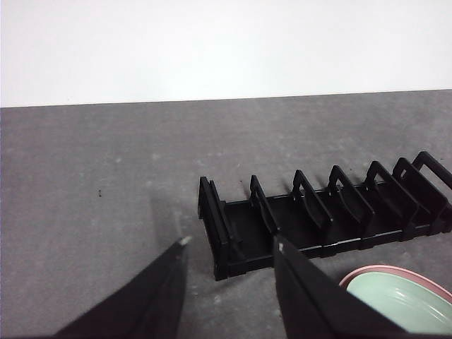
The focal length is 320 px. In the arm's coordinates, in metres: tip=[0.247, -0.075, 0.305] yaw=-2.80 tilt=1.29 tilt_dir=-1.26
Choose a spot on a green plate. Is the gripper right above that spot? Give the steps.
Green plate: pixel (402, 300)
Where the gripper would land: below the picture
Offset right in the picture ≈ 0.250 m
Offset up in the picture ≈ 0.157 m
Picture right, in the arm's axes = (cos(yaw), sin(yaw)) = (cos(-2.80), sin(-2.80)) = (-0.942, -0.335)
Picture up, in the arm's axes = (-sin(yaw), cos(yaw)) = (0.335, -0.942)
Move = offset right × picture right + offset up × picture up = 0.250 × (-0.942, -0.335) + 0.157 × (0.335, -0.942) = (-0.183, -0.232) m
Goal = tip + move = (0.247, -0.075) + (-0.183, -0.232) = (0.064, -0.307) m
Distance to move = √((-0.183)² + (-0.232)²) = 0.295 m
Lined up (within 0.02 m)? 0.295 ≥ 0.02, so no
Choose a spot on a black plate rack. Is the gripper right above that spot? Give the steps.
Black plate rack: pixel (317, 219)
Where the gripper would land: below the picture
Offset right in the picture ≈ 0.146 m
Offset up in the picture ≈ 0.253 m
Picture right, in the arm's axes = (cos(yaw), sin(yaw)) = (cos(-2.80), sin(-2.80)) = (-0.942, -0.335)
Picture up, in the arm's axes = (-sin(yaw), cos(yaw)) = (0.335, -0.942)
Move = offset right × picture right + offset up × picture up = 0.146 × (-0.942, -0.335) + 0.253 × (0.335, -0.942) = (-0.053, -0.287) m
Goal = tip + move = (0.247, -0.075) + (-0.053, -0.287) = (0.194, -0.362) m
Distance to move = √((-0.053)² + (-0.287)²) = 0.292 m
Lined up (within 0.02 m)? 0.292 ≥ 0.02, so no
